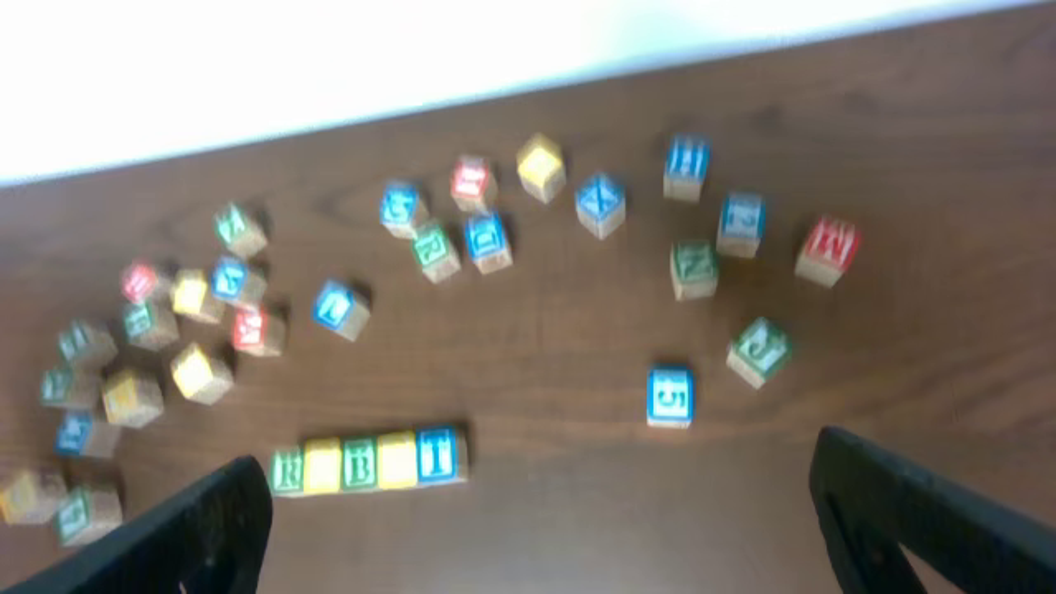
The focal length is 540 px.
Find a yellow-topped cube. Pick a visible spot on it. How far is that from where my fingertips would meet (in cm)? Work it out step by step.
Where the fingertips would meet: at (522, 491), depth ≈ 9.5 cm
Yellow-topped cube: at (540, 167), depth ≈ 46.6 cm
Ahead = object depth − fingertip depth = 46.6 − 9.5 = 37.1 cm
Right of the fingertips ≈ 1.5 cm
Down from the fingertips ≈ -14.5 cm
Total distance = √(ahead² + right² + down²) = √(37.1² + 1.5² + (-14.5)²) = 39.9 cm
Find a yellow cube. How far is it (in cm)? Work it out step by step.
Position in the image: (320, 447)
Edge pixels: (322, 439), (322, 492)
Size in the image = 492 − 439 = 53 px
Actual size ≈ 3.9 cm
Depth = focal length × actual size / size in the image = 540 × 3.9 / 53 = 39.7 cm
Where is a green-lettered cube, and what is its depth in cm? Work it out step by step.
Position in the image: (761, 352)
Edge pixels: (738, 372), (780, 330)
Size in the image = √((780 − 738)² + (372 − 330)²) = 59 px
Actual size ≈ 4.1 cm
Depth = focal length × actual size / size in the image = 540 × 4.1 / 59 = 37.5 cm
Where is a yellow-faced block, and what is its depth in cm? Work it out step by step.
Position in the image: (398, 451)
Edge pixels: (397, 433), (397, 487)
Size in the image = 487 − 433 = 54 px
Actual size ≈ 3.9 cm
Depth = focal length × actual size / size in the image = 540 × 3.9 / 54 = 39.0 cm
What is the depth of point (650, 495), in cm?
37.9
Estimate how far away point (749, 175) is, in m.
0.46
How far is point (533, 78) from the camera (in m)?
0.53
